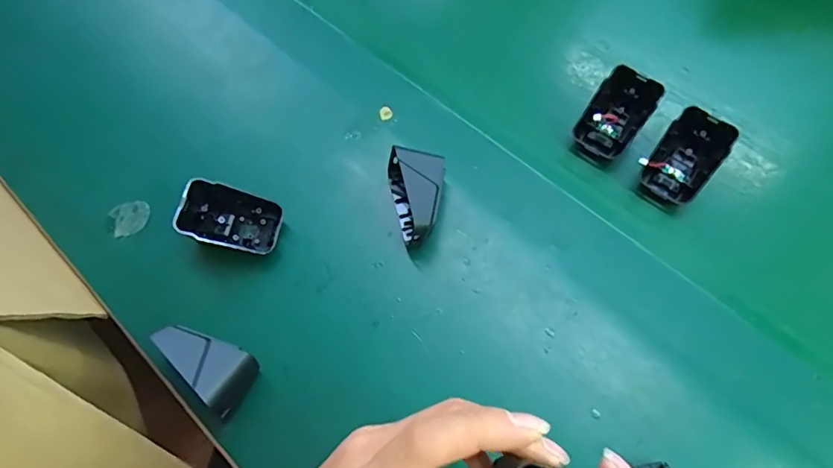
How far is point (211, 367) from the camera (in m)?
0.312
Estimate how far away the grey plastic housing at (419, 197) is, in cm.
36.9
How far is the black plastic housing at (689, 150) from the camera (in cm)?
38.0
